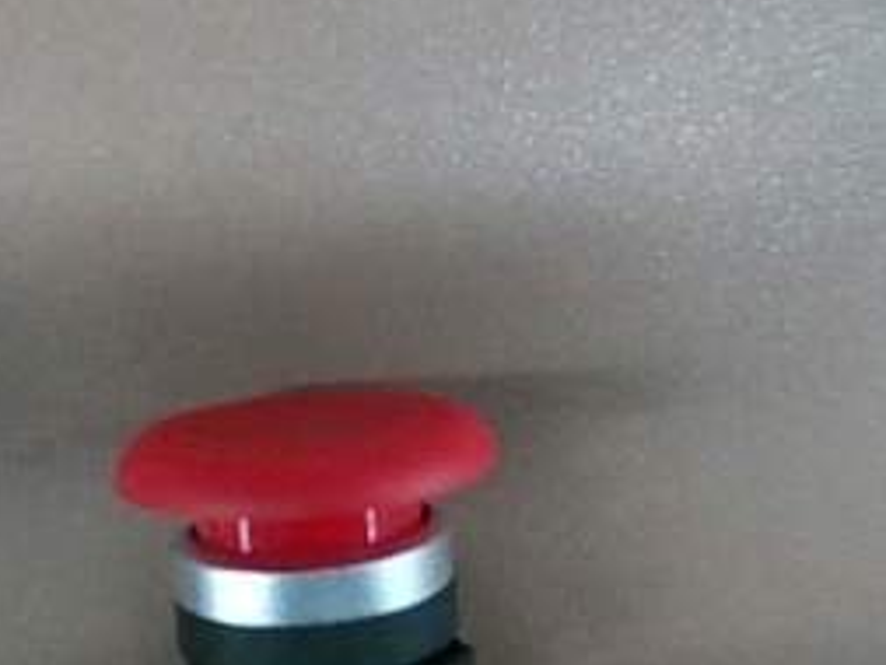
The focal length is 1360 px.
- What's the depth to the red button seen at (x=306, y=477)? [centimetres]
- 14.0 cm
